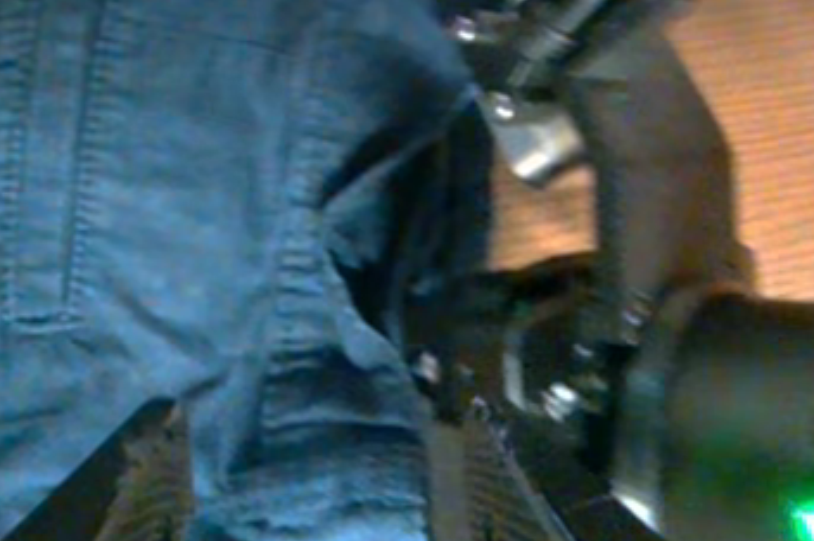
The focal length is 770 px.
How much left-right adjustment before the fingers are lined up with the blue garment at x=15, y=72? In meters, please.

0.082 meters left, more or less.

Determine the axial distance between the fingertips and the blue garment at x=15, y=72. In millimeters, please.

That'd be 122 millimeters.

